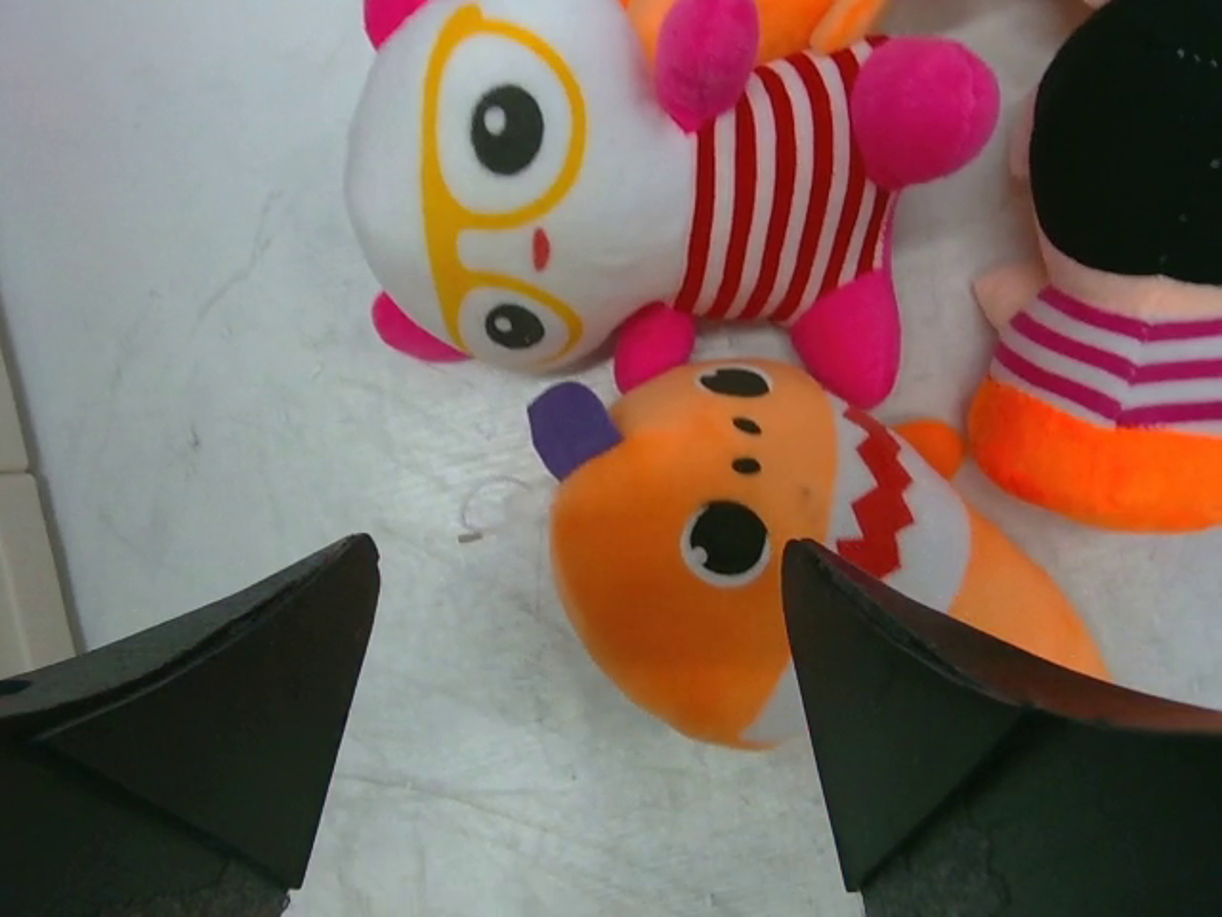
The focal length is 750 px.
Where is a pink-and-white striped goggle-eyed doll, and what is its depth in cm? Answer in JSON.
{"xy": [558, 191], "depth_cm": 20.7}
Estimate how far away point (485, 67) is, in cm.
19.5
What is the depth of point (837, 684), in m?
0.12
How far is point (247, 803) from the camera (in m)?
0.10
